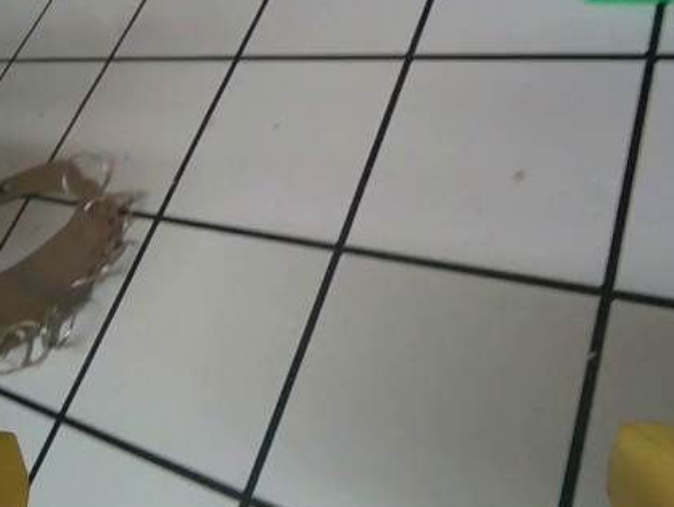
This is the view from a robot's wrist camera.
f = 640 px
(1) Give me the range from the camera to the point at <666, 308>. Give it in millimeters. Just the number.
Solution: 205
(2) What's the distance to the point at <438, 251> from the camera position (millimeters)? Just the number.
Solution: 242
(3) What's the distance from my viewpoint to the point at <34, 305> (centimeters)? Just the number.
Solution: 30.5
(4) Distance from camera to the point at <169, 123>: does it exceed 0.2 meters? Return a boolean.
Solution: true
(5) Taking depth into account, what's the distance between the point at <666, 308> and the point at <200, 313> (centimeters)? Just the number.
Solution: 17.3
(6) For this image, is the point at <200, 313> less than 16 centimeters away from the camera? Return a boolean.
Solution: false
